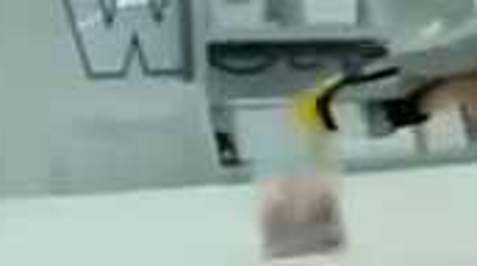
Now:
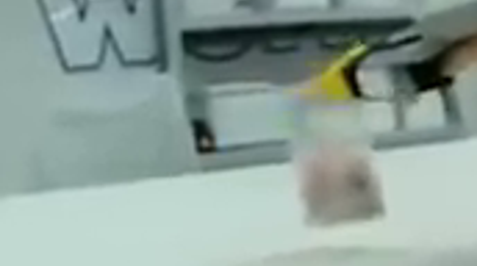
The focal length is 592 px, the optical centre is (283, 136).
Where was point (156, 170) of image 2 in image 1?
[177, 179]
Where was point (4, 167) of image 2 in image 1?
[24, 170]
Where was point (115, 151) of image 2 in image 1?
[139, 158]
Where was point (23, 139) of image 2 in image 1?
[45, 143]
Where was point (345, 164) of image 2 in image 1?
moved
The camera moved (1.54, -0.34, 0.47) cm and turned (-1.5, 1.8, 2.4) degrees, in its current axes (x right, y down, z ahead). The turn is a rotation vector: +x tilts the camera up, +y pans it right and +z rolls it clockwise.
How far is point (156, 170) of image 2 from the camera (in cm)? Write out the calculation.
Match in image 1: (177, 179)
Lens distortion: small
Corrected for the turn = (177, 179) rotated by (1.5, -1.8, -2.4) degrees = (159, 168)
Parallax in x = 159 - 156 = 3 px, too small to triangulate
Estimated depth: about 150.9 cm
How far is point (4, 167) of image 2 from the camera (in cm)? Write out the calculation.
Match in image 1: (24, 170)
Lens distortion: too large to triangulate
Estimated depth: about 259.1 cm
